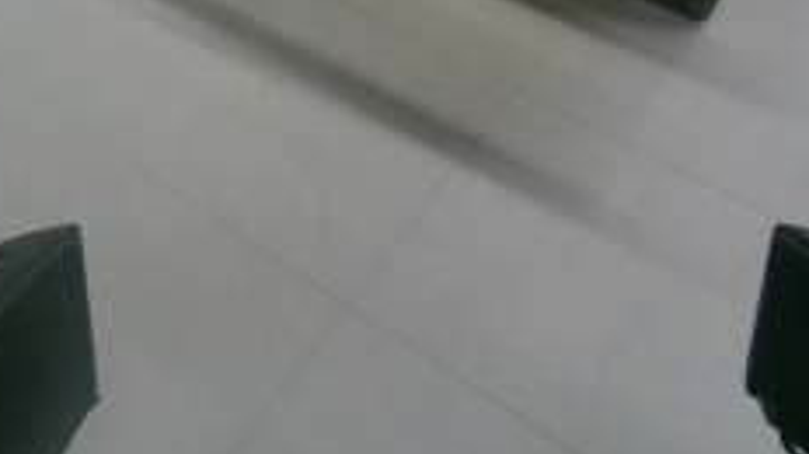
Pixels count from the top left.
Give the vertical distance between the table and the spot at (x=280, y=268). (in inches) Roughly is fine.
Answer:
It's 0 inches up.
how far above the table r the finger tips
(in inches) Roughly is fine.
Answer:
The tips are 3 inches up.
